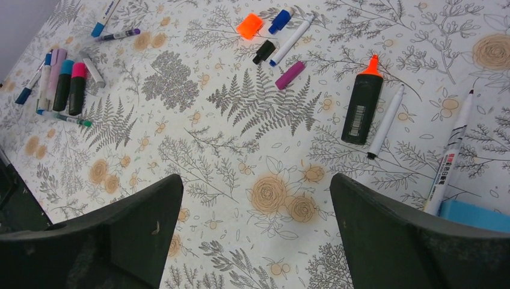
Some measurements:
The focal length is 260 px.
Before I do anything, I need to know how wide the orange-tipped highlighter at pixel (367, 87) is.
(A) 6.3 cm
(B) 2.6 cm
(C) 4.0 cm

B

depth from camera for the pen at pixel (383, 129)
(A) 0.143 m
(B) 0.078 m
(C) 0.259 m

C

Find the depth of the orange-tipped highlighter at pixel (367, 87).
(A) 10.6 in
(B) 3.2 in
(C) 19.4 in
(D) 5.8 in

A

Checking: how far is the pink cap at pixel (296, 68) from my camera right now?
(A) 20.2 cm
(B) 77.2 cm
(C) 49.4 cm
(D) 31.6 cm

D

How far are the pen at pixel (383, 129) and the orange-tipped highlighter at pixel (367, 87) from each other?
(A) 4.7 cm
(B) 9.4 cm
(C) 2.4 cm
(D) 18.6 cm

A

